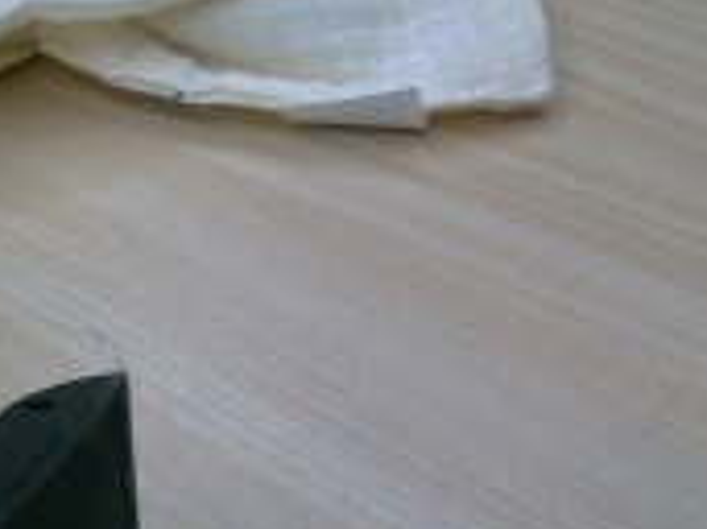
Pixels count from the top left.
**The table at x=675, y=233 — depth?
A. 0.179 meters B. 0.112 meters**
A.

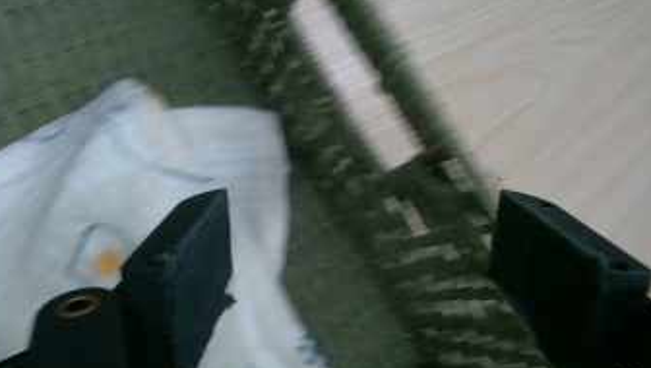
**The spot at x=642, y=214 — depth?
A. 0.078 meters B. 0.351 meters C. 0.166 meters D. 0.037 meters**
B.

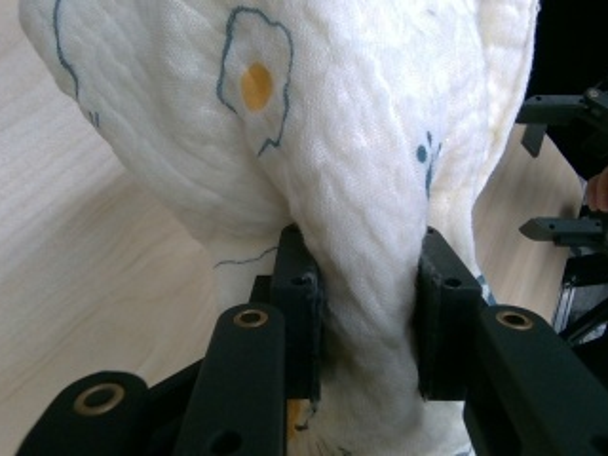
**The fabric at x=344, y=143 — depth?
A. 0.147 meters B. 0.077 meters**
B.

